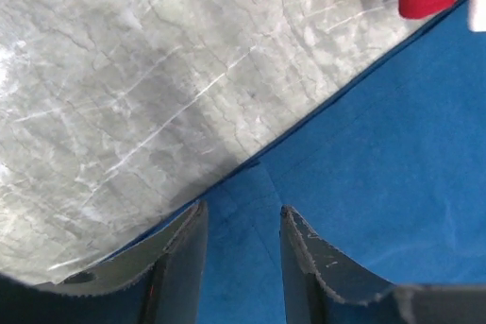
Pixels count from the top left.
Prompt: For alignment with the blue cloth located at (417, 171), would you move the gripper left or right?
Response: right

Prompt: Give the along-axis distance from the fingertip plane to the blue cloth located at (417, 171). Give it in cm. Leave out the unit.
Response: 8.1

